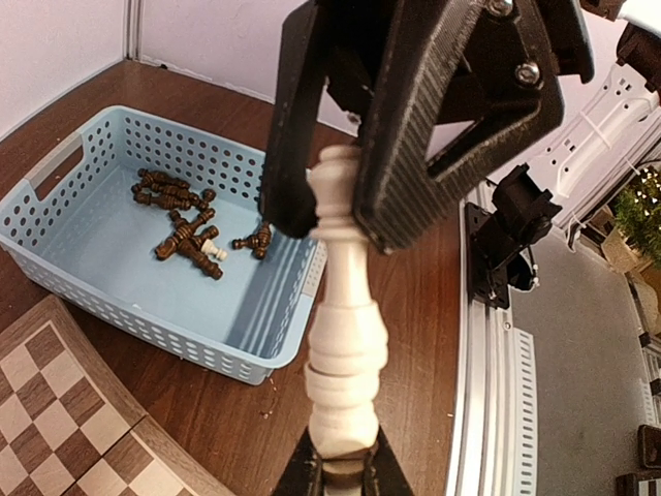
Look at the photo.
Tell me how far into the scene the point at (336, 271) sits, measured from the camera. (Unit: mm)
72
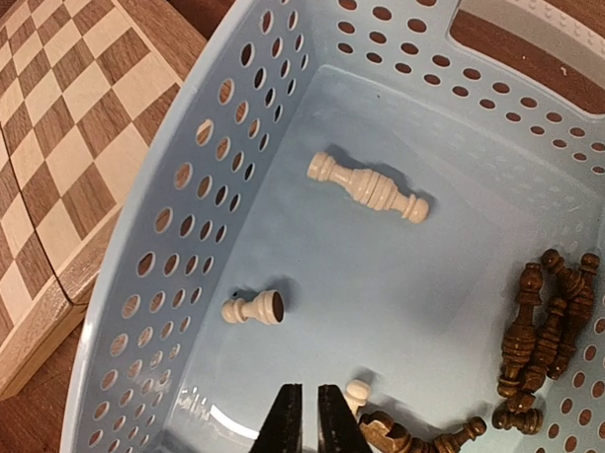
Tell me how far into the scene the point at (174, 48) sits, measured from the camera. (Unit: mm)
153
